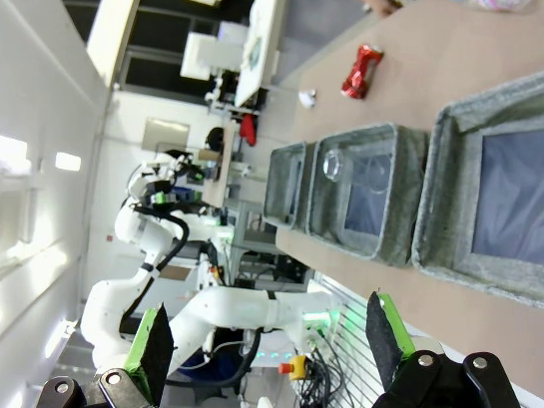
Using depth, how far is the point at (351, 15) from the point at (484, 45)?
253.6 centimetres
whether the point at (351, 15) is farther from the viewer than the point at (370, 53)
yep
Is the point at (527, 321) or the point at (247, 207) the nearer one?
the point at (527, 321)
